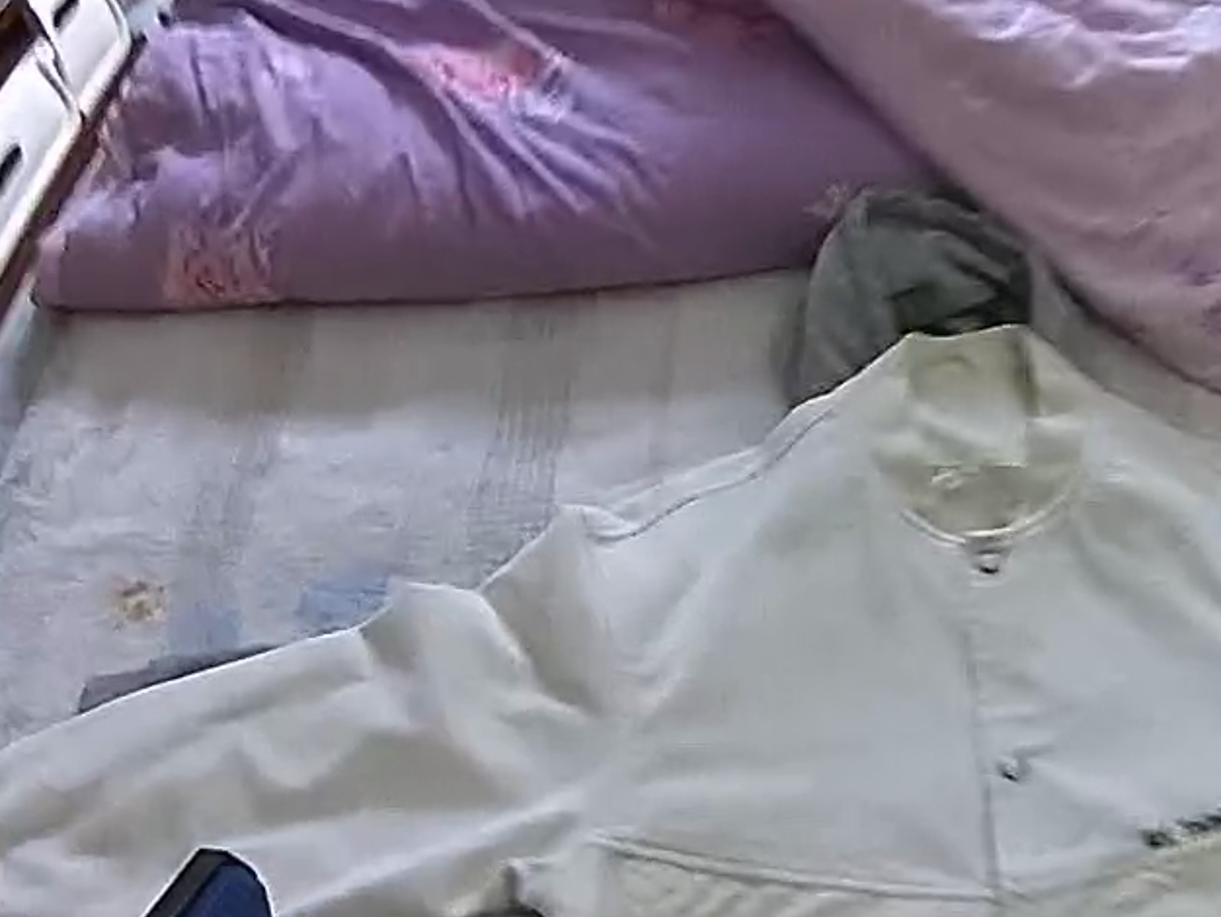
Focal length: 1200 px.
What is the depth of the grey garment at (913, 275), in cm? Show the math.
Physical size: about 16.4 cm
Edges: (802, 303), (1029, 247)
Apparent size = sqrt((1029 - 802)^2 + (303 - 247)^2) = 234 px
Depth = focal length * physical size / apparent size = 1200 * 16.4 / 234 = 84.1 cm
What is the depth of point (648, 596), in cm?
71.1
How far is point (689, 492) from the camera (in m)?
0.76
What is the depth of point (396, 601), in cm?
72.0
